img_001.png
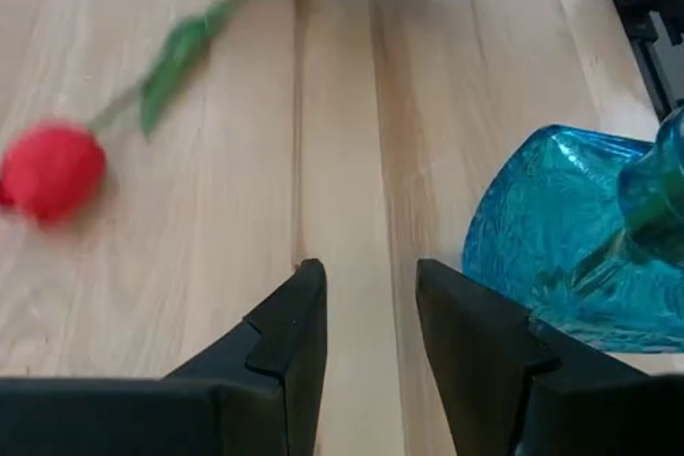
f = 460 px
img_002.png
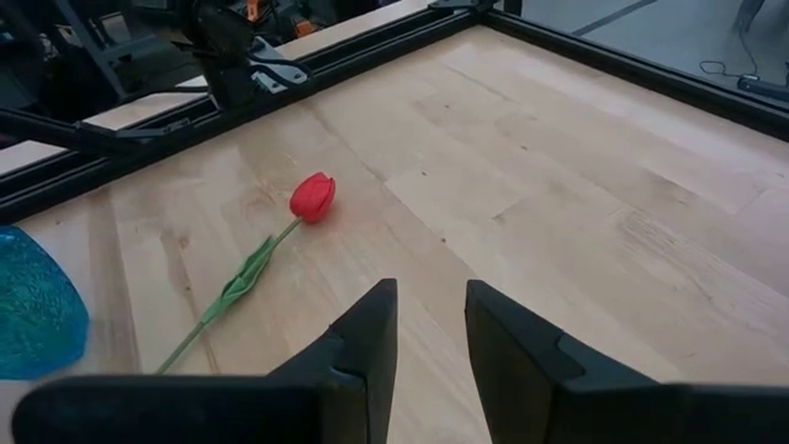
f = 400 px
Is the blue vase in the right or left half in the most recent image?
left
